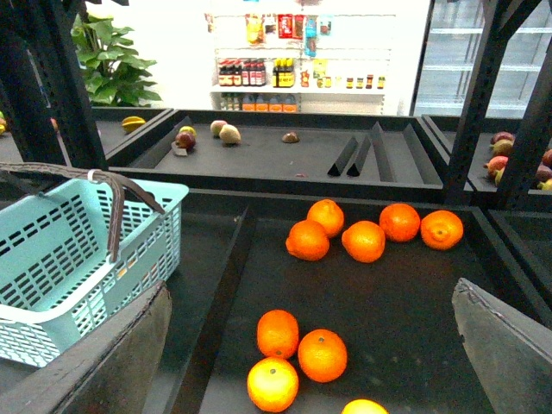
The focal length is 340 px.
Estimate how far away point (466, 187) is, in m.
0.911
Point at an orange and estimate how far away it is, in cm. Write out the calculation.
Position in the image: (321, 354)
Edge pixels: (323, 329), (323, 382)
Span in the image = 382 - 329 = 53 px
True span ≈ 8.0 cm
Depth = focal length * true span / span in the image = 340 * 8.0 / 53 = 51.3 cm
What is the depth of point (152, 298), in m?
0.087
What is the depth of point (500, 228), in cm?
78.3
